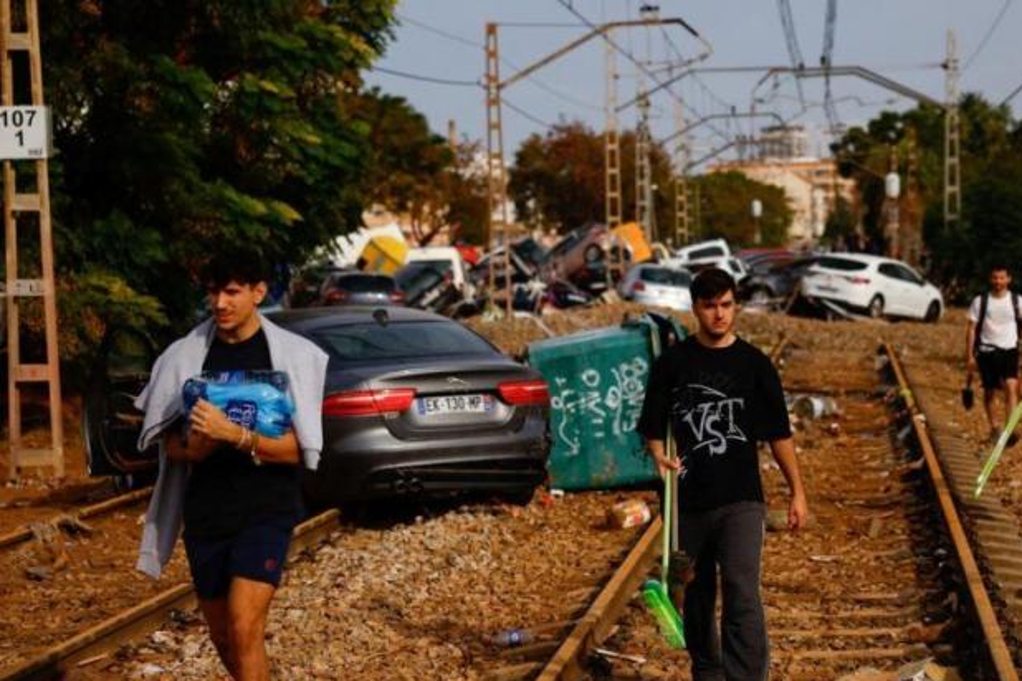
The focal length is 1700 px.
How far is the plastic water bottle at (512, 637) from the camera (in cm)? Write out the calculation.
Endpoints: (491, 640), (533, 635)
Physical span ≈ 19.8 cm
Span in the image = √((533 − 491)² + (640 − 635)²) = 42 px
Distance from the camera = focal length × physical span ÷ span in the image = 1700 × 19.8 ÷ 42 = 801.4 cm
